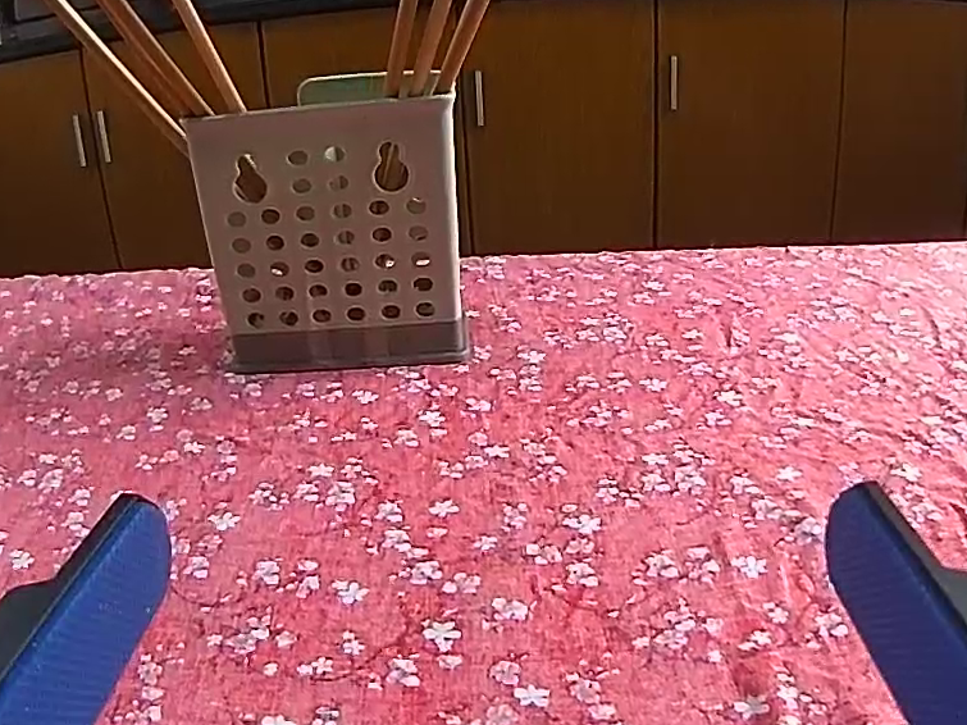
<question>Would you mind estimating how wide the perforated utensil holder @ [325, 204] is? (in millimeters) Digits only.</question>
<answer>129</answer>
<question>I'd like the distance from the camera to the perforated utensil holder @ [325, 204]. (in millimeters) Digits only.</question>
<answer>383</answer>
